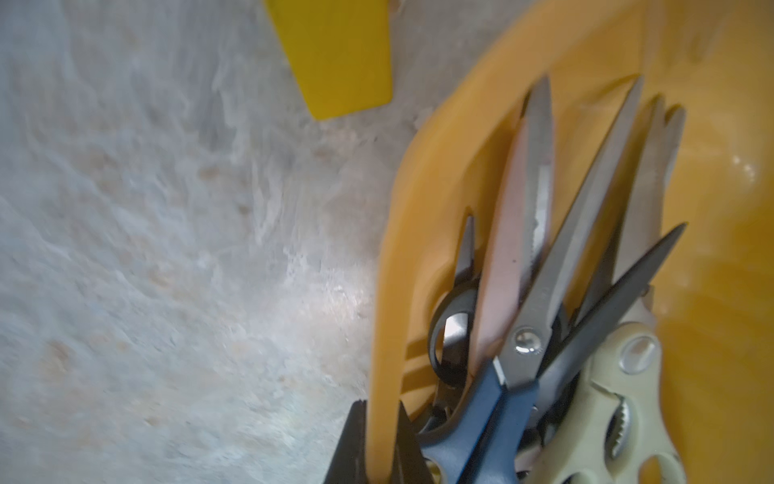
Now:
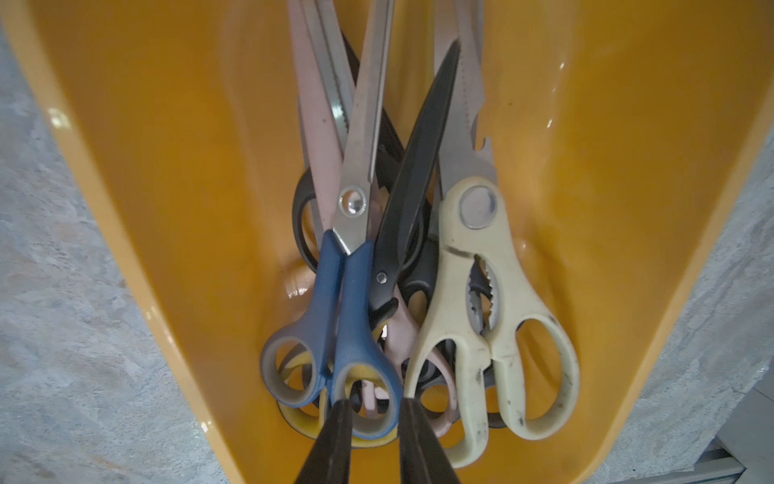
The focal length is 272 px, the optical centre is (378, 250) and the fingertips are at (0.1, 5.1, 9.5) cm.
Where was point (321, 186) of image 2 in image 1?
[489, 314]
